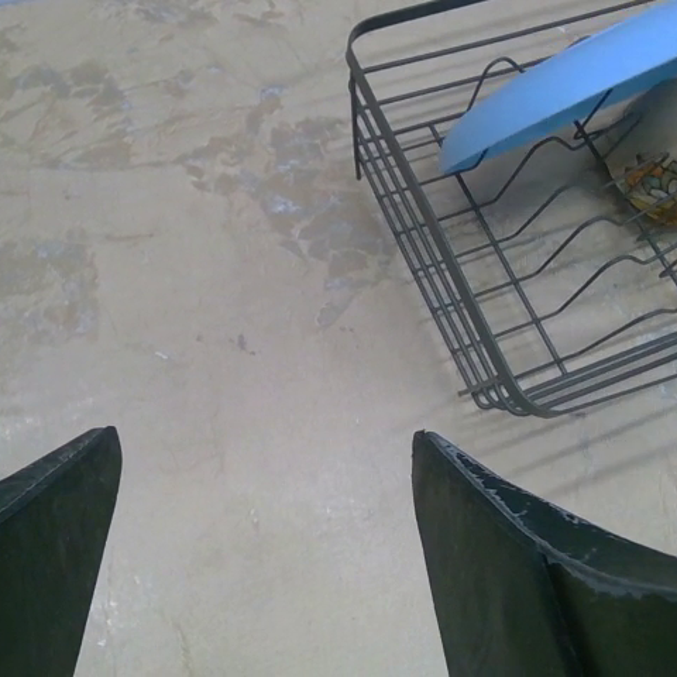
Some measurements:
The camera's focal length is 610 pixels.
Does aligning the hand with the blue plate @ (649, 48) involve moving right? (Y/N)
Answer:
Y
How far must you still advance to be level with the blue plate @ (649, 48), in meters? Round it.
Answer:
0.20
